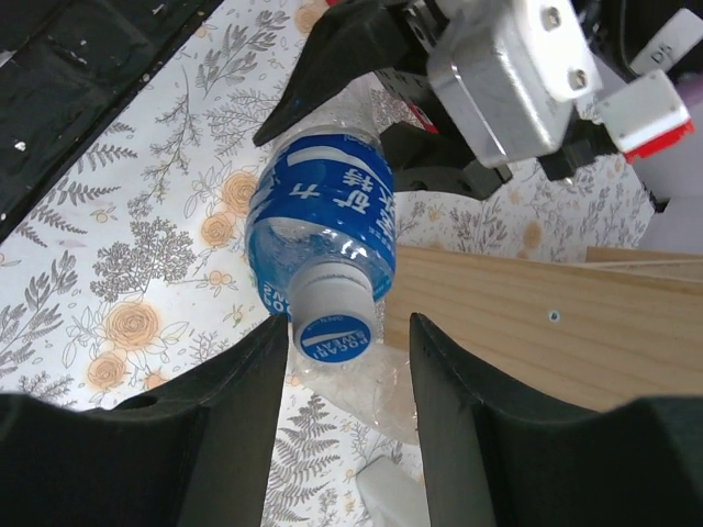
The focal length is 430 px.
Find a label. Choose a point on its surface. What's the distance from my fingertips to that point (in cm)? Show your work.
Where the fingertips would meet: at (347, 323), depth: about 14.9 cm
Label: at (672, 43), depth: about 17.0 cm
Forward = object depth - fingertip depth = 17.0 - 14.9 = 2.1 cm
Right of the fingertips: about 12.9 cm
Down from the fingertips: about -10.9 cm
Distance = sqrt(forward^2 + right^2 + down^2) = sqrt(2.1^2 + 12.9^2 + (-10.9)^2) = 17.0 cm
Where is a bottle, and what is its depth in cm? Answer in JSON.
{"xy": [321, 222], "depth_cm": 15.7}
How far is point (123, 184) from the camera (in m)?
0.341
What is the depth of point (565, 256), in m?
0.647
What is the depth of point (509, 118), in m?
0.122
